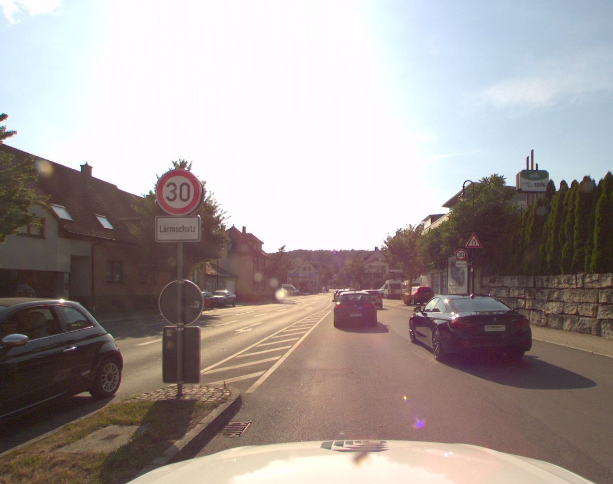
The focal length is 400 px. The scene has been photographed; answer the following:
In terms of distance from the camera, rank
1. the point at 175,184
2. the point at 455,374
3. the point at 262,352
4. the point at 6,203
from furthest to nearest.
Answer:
the point at 6,203, the point at 262,352, the point at 455,374, the point at 175,184

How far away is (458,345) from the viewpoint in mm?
6929

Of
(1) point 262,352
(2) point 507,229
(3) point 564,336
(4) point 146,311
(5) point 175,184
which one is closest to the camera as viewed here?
(5) point 175,184

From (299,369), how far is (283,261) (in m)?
51.6

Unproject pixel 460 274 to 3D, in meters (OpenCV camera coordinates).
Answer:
(9.14, 1.91, 22.85)

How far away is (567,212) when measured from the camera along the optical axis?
45.6 ft

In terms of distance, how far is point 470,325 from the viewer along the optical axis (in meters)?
7.09

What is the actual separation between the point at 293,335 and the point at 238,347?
2.92m

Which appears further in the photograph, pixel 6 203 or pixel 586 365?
pixel 6 203

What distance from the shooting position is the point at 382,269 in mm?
77023

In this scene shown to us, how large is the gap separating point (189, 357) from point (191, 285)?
1235 inches

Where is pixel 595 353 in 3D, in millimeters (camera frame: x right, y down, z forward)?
(6374, 2403, 8038)

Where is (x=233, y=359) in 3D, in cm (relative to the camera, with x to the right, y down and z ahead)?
(-165, 270, 929)

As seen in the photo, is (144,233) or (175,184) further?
(144,233)

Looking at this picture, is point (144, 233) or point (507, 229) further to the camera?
point (144, 233)

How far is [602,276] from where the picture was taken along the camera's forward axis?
11217 mm

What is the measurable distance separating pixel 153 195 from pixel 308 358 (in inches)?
201

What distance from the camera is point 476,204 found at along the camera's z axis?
22.6 m

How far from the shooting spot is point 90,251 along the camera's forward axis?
2731 centimetres

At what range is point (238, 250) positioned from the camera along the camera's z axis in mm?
57811

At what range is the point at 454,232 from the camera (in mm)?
23079

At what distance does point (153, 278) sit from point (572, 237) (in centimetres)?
3012

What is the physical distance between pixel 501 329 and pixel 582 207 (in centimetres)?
870
